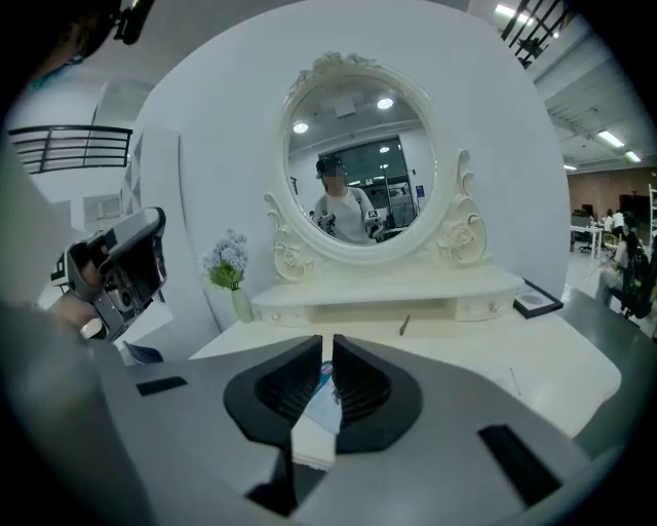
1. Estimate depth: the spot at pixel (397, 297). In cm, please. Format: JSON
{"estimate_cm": 32.7}
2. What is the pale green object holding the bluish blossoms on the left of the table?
Vase
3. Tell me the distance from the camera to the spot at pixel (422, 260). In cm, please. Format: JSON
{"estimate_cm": 39.3}
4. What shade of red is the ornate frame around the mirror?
It's white, not red.
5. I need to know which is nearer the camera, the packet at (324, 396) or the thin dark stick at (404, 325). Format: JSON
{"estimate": "packet"}
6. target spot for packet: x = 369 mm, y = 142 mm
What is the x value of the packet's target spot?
The x value of the target spot is 369 mm.
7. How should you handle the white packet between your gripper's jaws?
Hold it gently but securely so that it doesn't get crushed or slip out.
